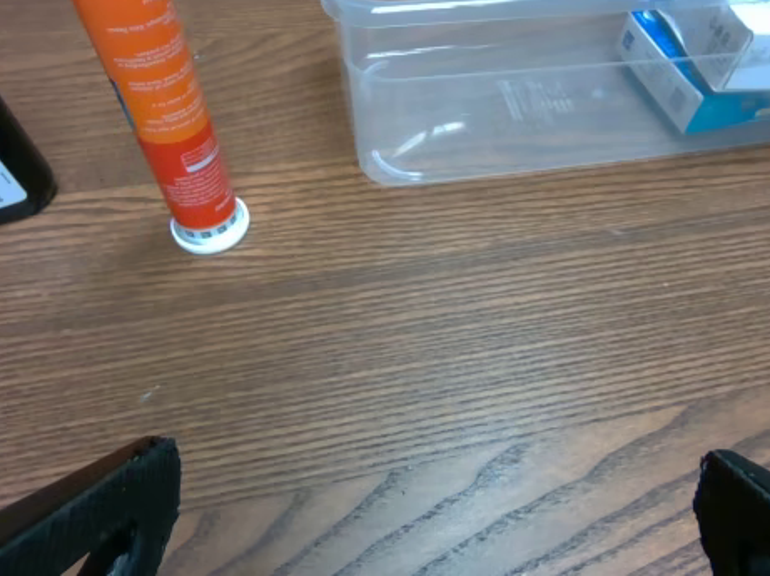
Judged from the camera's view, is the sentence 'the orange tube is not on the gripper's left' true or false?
false
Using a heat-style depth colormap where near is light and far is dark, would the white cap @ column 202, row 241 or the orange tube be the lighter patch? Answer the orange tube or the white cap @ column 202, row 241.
the orange tube
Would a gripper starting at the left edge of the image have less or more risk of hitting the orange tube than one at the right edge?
more
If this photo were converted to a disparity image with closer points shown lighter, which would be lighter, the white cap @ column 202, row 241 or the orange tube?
the orange tube
